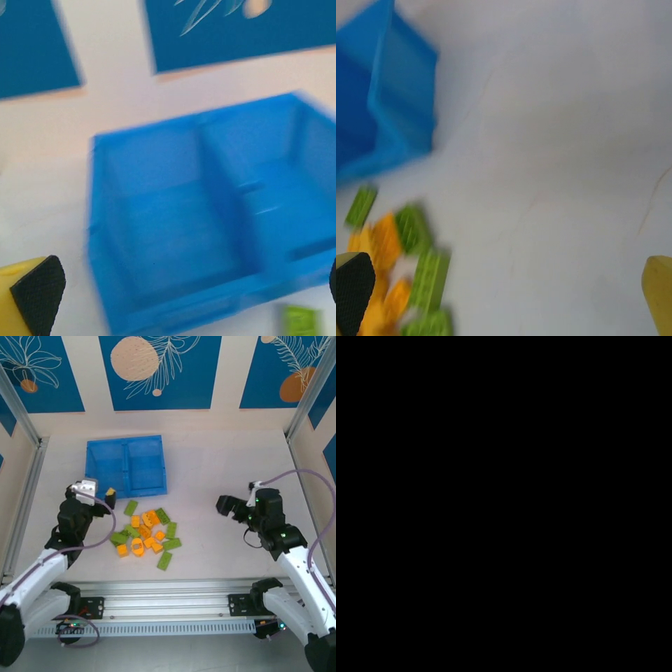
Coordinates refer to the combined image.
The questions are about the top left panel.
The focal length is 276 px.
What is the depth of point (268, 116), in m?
0.41
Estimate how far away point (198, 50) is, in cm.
48.2
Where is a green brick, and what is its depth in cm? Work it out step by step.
Pixel: (302, 322)
Endpoints: (283, 320), (317, 320)
Size in pixels = 317 − 283 = 34 px
Physical size ≈ 3.1 cm
Depth = focal length × physical size / size in pixels = 276 × 3.1 / 34 = 25.2 cm
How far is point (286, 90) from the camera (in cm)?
56.1
